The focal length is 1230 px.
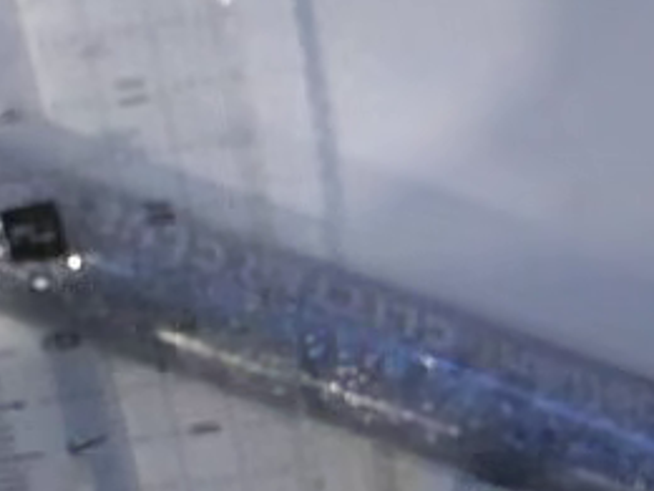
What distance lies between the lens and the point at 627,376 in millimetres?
114

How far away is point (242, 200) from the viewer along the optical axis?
0.378 ft

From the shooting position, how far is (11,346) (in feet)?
0.337

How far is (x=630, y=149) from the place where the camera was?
115mm

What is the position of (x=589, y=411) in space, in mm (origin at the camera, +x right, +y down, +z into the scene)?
(23, 15, 110)

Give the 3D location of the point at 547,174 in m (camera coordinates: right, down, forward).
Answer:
(0.020, -0.006, 0.116)

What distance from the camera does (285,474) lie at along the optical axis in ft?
0.369

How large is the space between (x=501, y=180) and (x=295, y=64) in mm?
22

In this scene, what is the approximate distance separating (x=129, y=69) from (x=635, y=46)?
4.5 centimetres

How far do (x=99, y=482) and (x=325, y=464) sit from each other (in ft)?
0.085

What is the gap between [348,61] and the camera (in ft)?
0.368

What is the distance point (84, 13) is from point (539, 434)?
0.055 metres

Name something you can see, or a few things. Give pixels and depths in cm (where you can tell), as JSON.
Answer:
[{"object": "clear ruler", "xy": [167, 484]}, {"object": "blue glitter glue tube", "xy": [418, 348], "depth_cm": 10.8}]

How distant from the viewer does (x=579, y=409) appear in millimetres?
110

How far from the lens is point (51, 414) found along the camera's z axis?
0.344 feet
